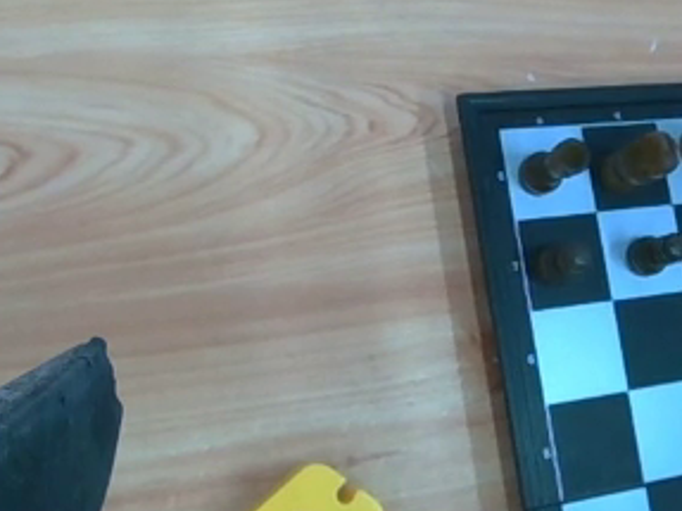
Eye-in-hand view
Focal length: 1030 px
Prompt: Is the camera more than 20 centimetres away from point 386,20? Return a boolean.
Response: True

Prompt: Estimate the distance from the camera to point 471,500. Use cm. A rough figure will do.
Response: Looking through the camera, point 471,500 is about 39 centimetres away.

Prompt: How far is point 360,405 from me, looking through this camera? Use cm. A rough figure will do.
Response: From the look of it, point 360,405 is 38 centimetres from the camera.

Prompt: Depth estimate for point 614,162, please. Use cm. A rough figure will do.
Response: Relative to the camera, point 614,162 sits at a depth of 39 centimetres.

